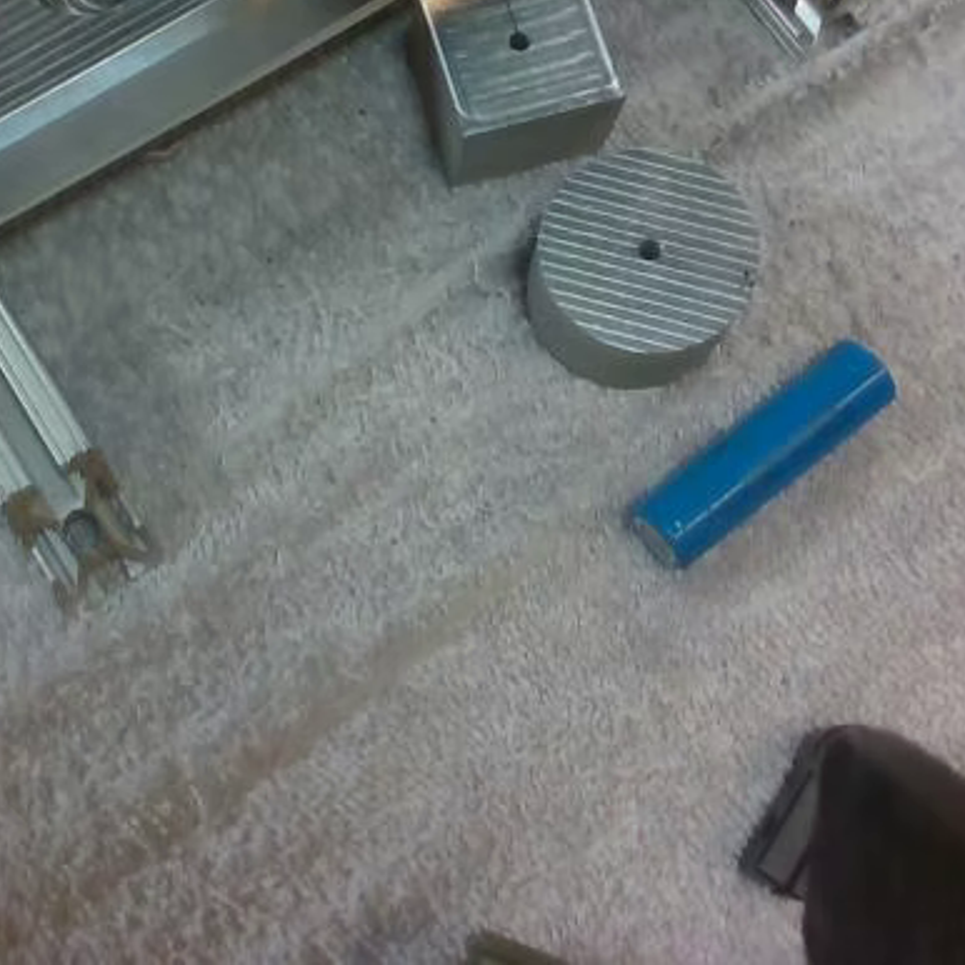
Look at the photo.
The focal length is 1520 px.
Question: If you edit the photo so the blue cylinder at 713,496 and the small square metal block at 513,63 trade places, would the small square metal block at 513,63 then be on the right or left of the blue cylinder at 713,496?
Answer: right

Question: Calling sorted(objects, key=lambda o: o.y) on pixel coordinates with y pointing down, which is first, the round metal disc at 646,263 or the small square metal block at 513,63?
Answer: the small square metal block

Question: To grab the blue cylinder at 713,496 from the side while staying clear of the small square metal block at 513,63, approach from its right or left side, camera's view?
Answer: right

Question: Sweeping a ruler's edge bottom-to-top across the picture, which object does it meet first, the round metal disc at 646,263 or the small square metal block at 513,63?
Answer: the round metal disc

